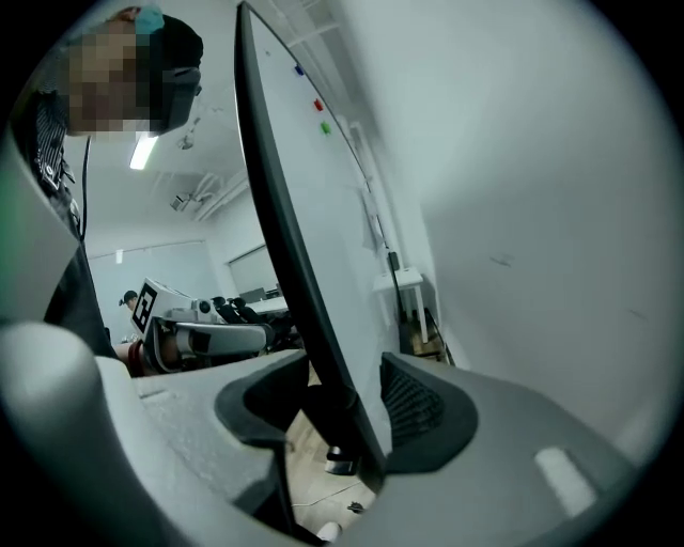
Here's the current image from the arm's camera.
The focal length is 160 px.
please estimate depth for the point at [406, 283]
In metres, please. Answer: 1.49 meters
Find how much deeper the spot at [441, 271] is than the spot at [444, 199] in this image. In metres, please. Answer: 0.44 meters
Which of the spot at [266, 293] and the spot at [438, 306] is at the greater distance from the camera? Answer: The spot at [266, 293]
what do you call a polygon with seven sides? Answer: a heptagon
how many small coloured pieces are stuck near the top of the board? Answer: there are three of them.
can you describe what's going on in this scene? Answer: a gripper is positioned around the edge of a big whiteboard in a bright, white-walled room. someone with a dark headset on stands at the left, and another person is further back. there's also some equipment with a black and white square marker on it, and a white table by the wall.
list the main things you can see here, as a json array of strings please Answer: ["whiteboard", "gripper jaws", "person wearing a headset", "black and white square marker", "ceiling light", "white table", "white wall", "person in the background"]
